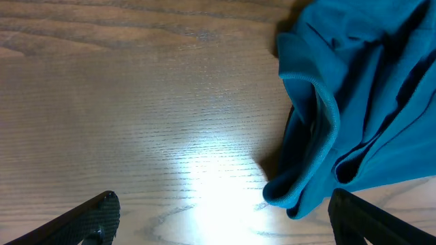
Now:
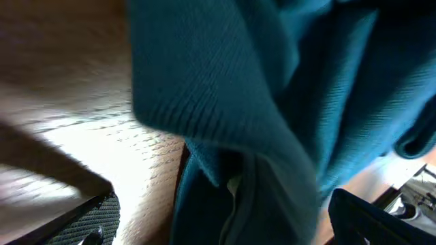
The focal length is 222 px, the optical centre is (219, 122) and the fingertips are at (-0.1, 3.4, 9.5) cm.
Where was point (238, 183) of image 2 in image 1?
[313, 125]
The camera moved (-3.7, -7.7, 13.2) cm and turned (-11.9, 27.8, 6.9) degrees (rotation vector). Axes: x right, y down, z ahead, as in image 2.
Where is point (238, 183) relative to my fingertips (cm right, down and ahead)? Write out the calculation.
Same point in image 1: (313, 125)
Lens distortion: small
Corrected for the turn = (313, 125) rotated by (11.9, -27.8, -6.9) degrees = (198, 75)
Shift in y = 75 - 183 = -108 px
Pixels from centre = 75 - 122 = -47 px
Depth = (focal length × move down - pixels from centre × move ahead) / shift = (222 × (-7.7) - (-47) × 13.2) / (-108) = (-1709.4 - (-620.4)) / (-108) = -1089 / (-108) = 10.1 cm
Right of the camera = (x - centre x) × depth / focal length = (238 - 219) × 10.1 / 222 = 0.9 cm
Down from the camera = (y - centre y) × depth / focal length = (183 - 122) × 10.1 / 222 = 2.8 cm
From the fingertips = (right, down, depth) - fingertips = (0.9, 2.8, 10.1) - (-0.1, 3.4, 9.5) = (1.0, -0.6, 0.6) cm
Between the fingers? maybe
